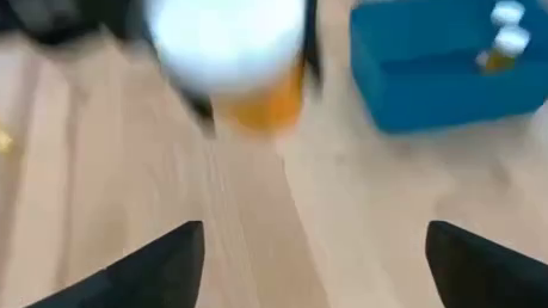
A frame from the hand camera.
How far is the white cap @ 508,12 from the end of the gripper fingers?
The gap from the gripper tips to the white cap @ 508,12 is around 14.6 inches.
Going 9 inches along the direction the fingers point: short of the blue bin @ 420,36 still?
yep
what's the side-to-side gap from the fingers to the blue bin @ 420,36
The lateral shift required before the jaws line up with the blue bin @ 420,36 is 5.6 inches to the right.
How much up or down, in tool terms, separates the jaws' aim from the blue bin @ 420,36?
In the wrist camera image, the vertical offset of the blue bin @ 420,36 from the gripper's pointing line is 1.7 inches up.
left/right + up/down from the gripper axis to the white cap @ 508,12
In the end effector's frame, pointing the fingers straight at the white cap @ 508,12 calls for a shift of 8.2 inches to the right and 2.7 inches up.
